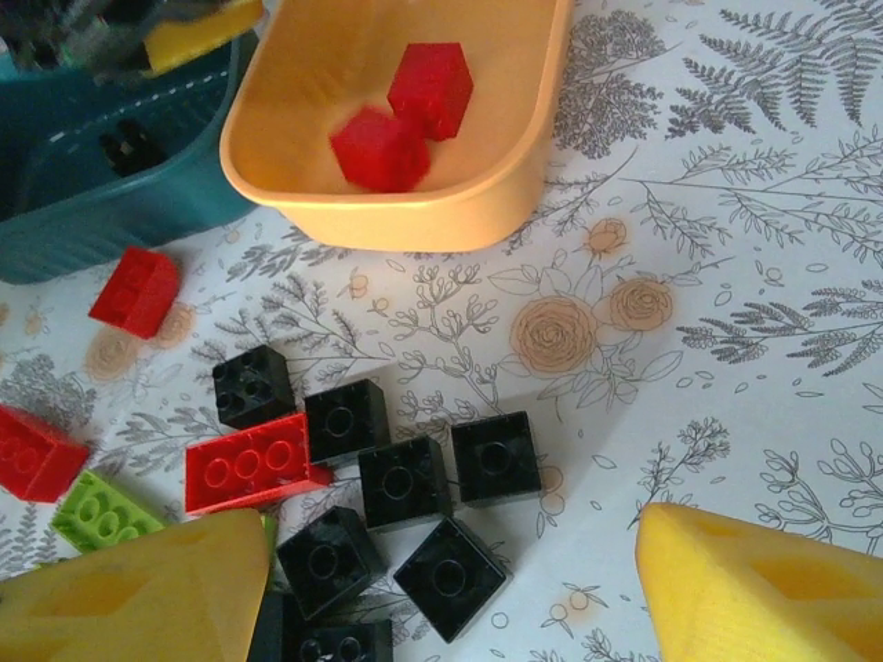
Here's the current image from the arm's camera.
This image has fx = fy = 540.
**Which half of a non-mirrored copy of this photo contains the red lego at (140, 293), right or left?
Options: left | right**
left

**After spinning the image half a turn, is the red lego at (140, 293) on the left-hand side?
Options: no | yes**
no

